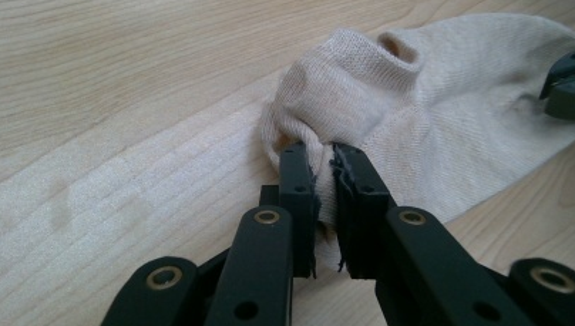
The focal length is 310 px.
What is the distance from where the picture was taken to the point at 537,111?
0.16 meters

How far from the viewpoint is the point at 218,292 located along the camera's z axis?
54 mm

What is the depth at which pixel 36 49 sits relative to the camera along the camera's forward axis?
11.3 centimetres

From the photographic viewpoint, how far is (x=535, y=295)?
2.08 inches

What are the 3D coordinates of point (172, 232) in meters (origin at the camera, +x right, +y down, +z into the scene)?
(-0.040, 0.024, 0.108)

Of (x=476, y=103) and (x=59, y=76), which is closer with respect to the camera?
(x=59, y=76)

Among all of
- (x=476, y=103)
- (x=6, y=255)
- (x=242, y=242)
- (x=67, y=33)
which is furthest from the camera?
(x=476, y=103)

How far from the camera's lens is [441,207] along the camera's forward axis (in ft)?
0.41

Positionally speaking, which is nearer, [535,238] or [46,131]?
[46,131]

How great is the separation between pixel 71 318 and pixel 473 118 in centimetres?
17.2

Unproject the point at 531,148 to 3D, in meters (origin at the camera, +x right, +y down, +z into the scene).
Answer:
(0.123, -0.007, 0.154)

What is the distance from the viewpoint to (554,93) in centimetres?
13.5

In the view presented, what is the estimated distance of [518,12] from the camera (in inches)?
7.61

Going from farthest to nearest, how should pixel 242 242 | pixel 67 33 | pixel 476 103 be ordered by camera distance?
pixel 476 103 > pixel 67 33 > pixel 242 242

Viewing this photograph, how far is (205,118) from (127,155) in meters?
0.03

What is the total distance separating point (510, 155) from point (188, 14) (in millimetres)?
160

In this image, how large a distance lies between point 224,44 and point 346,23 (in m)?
0.06

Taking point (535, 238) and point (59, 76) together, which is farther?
point (535, 238)

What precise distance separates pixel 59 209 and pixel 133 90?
4.9 cm

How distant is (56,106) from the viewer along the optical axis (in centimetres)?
10.9

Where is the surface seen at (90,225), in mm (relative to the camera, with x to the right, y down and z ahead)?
(-65, 21, 102)

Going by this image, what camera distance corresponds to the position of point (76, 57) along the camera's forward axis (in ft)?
0.38
